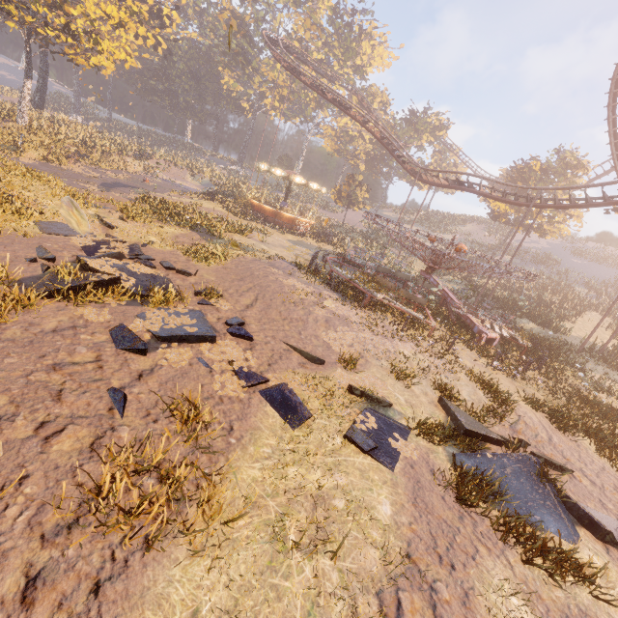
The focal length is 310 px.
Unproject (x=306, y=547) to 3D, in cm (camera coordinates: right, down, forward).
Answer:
(-3, 311, 404)

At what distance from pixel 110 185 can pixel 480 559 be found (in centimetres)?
2813

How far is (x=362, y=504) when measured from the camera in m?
4.88

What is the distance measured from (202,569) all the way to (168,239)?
1331cm

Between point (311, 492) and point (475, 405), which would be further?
point (475, 405)

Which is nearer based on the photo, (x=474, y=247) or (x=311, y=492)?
(x=311, y=492)

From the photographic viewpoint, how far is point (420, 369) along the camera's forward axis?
33.3ft

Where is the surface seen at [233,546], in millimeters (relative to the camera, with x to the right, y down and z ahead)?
(-924, 2890, 3768)

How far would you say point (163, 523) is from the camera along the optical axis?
372cm

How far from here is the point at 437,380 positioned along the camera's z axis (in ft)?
32.0

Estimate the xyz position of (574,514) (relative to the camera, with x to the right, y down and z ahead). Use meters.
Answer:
(5.52, 4.27, 6.43)

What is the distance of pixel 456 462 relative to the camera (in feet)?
21.7

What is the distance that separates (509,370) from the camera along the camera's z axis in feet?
43.2

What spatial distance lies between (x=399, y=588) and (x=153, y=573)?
118 inches

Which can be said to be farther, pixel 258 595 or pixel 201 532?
pixel 201 532

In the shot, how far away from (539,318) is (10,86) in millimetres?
94298

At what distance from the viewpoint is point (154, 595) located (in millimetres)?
3152

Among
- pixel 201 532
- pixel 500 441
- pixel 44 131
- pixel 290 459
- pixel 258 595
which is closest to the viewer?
pixel 258 595

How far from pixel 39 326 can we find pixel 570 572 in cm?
1039

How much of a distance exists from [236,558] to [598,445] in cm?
1173

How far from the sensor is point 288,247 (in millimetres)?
22531

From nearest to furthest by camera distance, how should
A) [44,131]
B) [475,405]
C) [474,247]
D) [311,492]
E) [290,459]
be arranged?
[311,492]
[290,459]
[475,405]
[44,131]
[474,247]

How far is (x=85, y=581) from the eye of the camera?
119 inches
